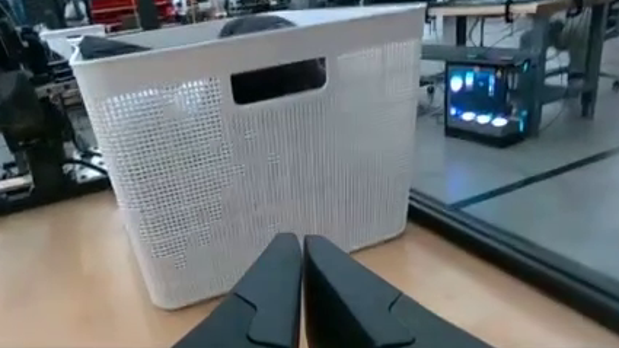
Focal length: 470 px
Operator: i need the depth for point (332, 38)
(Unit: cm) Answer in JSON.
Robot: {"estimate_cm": 38.6}
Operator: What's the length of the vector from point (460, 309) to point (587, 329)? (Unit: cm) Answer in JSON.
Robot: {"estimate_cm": 8.2}
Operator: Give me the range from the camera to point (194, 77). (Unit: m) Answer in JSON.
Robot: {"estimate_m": 0.340}
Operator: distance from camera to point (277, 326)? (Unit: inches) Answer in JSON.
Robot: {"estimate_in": 2.5}
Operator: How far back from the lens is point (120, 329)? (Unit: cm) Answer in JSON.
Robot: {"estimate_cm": 37.8}
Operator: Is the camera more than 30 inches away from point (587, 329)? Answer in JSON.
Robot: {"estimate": false}
